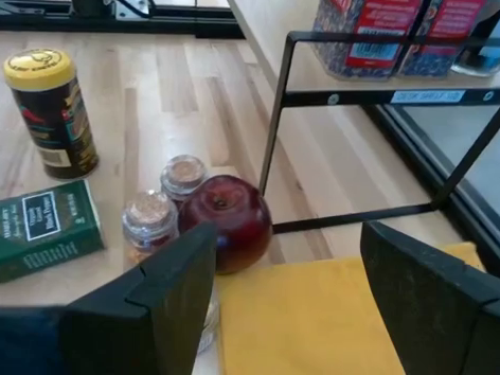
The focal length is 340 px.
Say how the jaws should travel, in their own frame, to arrive at the yellow board @ x=304, y=327. Reply in plain English.
Head 2.4 cm to the right, 13.2 cm down and 10.1 cm forward.
The gripper needs to line up with the yellow-lidded jar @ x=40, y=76; what side-to-side move does that take? Reply in plain English.
Probably 17.2 cm to the left.
Give me the depth of the yellow-lidded jar. Reply in plain English.
25.2 cm, roughly.
Relative to the claw's center line in the wrist camera, how far up or down is the yellow-lidded jar? Reply in plain English.
Just 4.0 cm up.
In this wrist-cam shot, is the red apple on the left or the right side of the fingers? Reply in plain English.
My answer: left.
